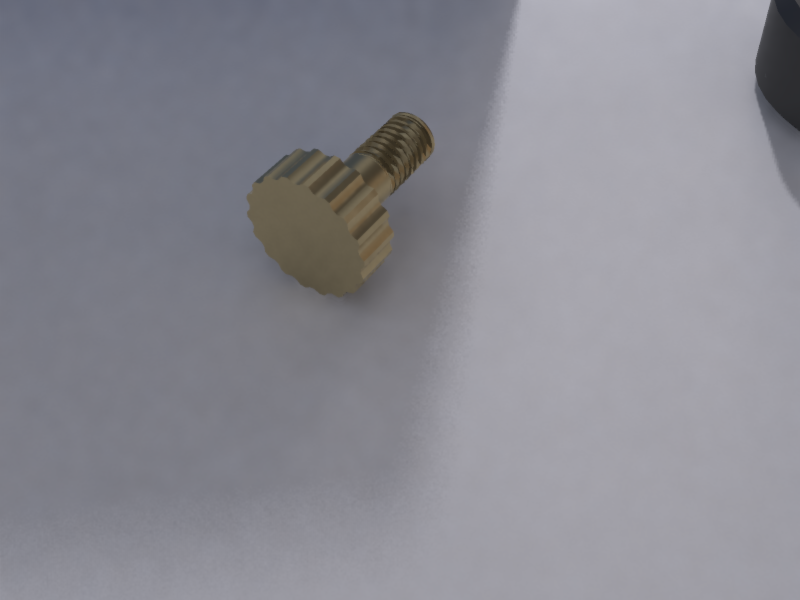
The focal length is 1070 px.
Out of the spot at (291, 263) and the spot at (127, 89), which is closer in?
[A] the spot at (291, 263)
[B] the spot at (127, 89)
A
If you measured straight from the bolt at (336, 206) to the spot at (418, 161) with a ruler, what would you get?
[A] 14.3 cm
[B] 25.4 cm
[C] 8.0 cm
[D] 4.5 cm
D
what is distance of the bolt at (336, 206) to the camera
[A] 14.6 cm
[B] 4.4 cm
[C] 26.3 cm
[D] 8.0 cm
C
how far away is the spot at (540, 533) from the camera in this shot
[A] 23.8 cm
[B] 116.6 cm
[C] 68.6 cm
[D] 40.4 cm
A
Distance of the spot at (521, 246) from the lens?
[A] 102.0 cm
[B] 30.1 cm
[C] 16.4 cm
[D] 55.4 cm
B
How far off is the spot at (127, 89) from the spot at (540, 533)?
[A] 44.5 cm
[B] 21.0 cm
B
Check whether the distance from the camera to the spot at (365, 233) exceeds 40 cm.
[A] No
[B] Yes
A
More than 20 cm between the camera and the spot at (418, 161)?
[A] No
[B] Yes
B
